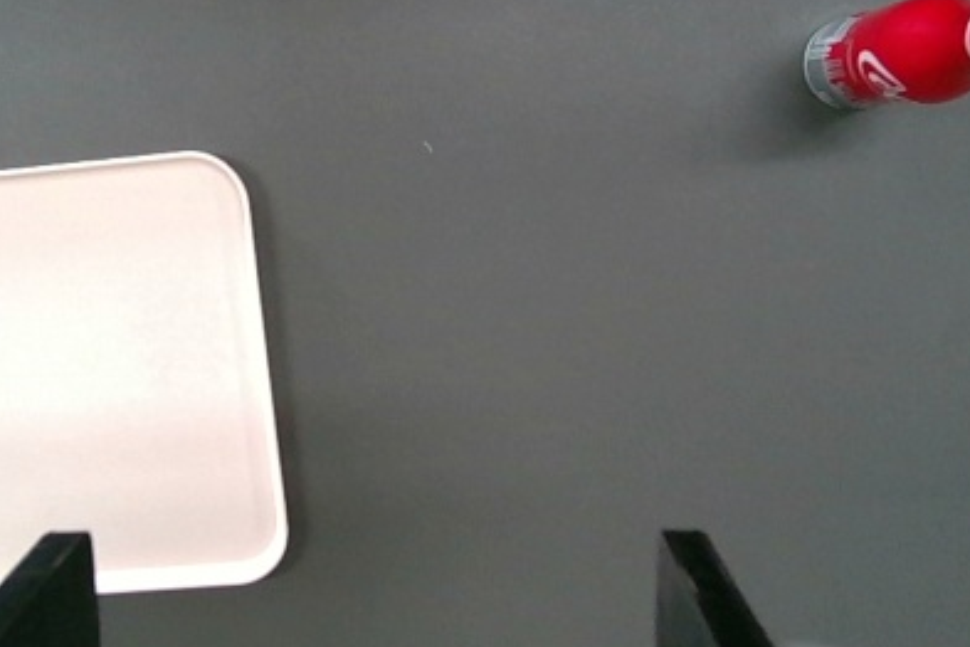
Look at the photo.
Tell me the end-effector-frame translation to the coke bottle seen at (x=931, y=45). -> Right: 22.5 centimeters, up: 9.6 centimeters, forward: 26.5 centimeters.
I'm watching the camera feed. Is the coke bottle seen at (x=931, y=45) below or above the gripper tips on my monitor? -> Above.
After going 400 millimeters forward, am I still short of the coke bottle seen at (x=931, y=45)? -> Nope.
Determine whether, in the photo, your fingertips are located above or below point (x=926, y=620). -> Above.
